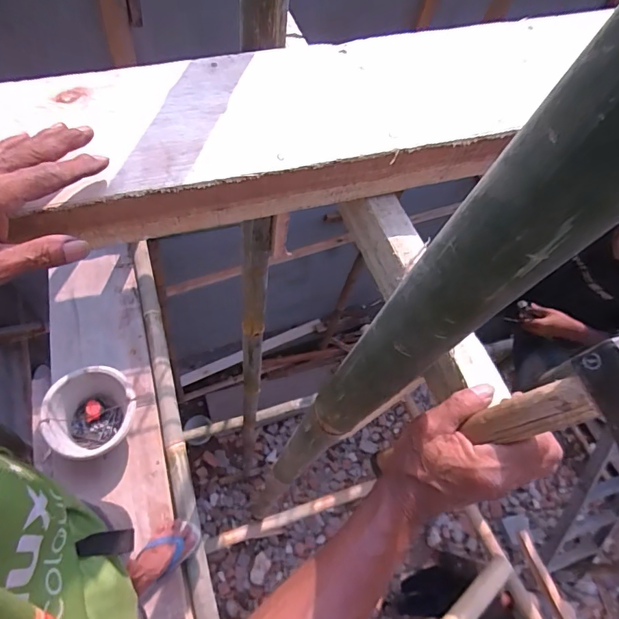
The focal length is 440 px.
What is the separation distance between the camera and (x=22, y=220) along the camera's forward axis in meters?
0.310

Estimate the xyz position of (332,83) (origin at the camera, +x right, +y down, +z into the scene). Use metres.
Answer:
(0.023, -0.244, 0.474)

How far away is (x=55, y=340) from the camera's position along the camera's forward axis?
1502 mm

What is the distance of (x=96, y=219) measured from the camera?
336mm

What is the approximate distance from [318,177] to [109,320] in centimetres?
135.7

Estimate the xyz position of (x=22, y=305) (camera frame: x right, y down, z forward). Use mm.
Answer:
(-1448, -22, 2091)

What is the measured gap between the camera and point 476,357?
40.0cm

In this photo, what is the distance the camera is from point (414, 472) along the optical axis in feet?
1.185

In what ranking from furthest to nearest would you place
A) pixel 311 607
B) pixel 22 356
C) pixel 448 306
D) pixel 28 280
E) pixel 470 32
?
pixel 22 356, pixel 28 280, pixel 470 32, pixel 311 607, pixel 448 306

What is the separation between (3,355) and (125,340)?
1247 millimetres

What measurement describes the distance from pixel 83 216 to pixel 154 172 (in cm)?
6.5

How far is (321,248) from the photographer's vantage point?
2.780m

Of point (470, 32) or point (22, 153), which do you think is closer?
point (22, 153)

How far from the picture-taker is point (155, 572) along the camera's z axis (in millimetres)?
1113

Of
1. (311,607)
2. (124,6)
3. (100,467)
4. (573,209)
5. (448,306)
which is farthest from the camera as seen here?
(100,467)

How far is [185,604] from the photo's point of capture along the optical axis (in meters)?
1.197

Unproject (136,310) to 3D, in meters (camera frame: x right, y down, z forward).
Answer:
(-0.640, 0.003, 1.575)

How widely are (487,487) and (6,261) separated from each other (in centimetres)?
36.5

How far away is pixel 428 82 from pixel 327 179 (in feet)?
0.762

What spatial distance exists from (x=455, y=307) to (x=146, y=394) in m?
1.360

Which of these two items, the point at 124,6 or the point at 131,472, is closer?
the point at 124,6

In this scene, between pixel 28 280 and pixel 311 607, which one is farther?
pixel 28 280

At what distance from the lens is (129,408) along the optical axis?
125.9cm
